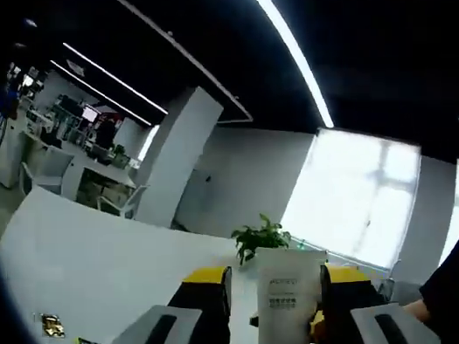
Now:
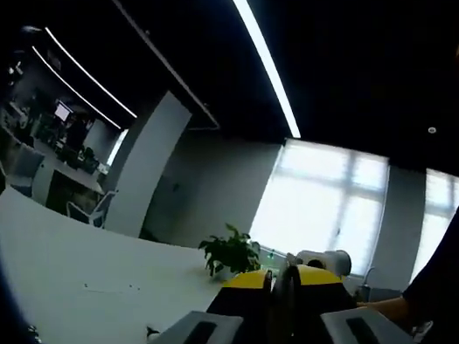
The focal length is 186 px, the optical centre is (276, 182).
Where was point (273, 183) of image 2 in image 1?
[305, 174]
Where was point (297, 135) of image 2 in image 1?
[330, 125]
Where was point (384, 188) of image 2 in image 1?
[415, 178]
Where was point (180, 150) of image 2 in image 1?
[212, 143]
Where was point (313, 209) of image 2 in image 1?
[345, 200]
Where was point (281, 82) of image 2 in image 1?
[310, 73]
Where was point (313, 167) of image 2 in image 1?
[345, 157]
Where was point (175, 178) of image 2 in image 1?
[207, 170]
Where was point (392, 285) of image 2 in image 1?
[418, 279]
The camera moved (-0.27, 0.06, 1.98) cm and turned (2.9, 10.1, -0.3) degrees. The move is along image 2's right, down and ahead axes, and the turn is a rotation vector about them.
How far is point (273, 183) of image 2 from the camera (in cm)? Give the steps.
Same point in image 1: (305, 174)
Lens distortion: small
Without the rotation = (305, 174) rotated by (-2.9, -10.1, 0.3) degrees = (272, 184)
Shift in x = 272 − 273 = -1 px, too small to triangulate
Depth ≈ 293.6 cm
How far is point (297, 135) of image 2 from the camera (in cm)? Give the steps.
Same point in image 1: (330, 125)
Lens distortion: small
Without the rotation = (330, 125) rotated by (-2.9, -10.1, 0.3) degrees = (296, 137)
Shift in y = 137 − 135 = 2 px, too small to triangulate
Depth ≈ 273.5 cm
